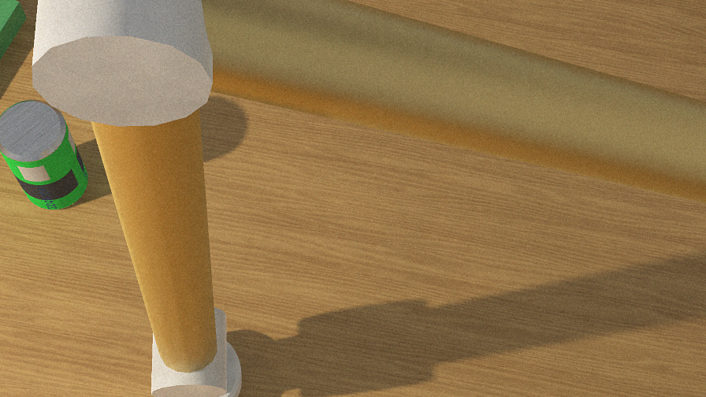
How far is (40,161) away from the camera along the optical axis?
87.6 cm

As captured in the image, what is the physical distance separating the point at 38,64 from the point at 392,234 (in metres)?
0.692

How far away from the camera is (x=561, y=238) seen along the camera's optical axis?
3.304 feet

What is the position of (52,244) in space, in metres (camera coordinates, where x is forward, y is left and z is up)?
(0.963, 0.309, -0.047)

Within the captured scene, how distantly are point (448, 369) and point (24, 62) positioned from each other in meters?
0.574

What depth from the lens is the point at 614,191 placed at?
1.034m

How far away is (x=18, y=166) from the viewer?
88.3 centimetres

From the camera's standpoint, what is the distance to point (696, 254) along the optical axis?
1.011m

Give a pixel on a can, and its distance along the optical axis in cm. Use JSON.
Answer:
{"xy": [42, 154], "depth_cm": 87.2}

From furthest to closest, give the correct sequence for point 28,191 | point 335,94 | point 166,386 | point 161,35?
point 28,191, point 166,386, point 335,94, point 161,35

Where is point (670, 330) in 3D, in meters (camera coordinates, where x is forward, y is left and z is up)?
(0.973, -0.330, -0.137)

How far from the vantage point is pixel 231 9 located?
0.346 m

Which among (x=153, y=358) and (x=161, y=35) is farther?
(x=153, y=358)

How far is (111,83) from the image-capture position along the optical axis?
0.339 m

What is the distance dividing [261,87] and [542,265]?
68.2 centimetres

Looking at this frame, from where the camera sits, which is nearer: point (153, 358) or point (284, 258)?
point (153, 358)

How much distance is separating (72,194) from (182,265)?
0.453 meters

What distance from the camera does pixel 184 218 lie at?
0.494m
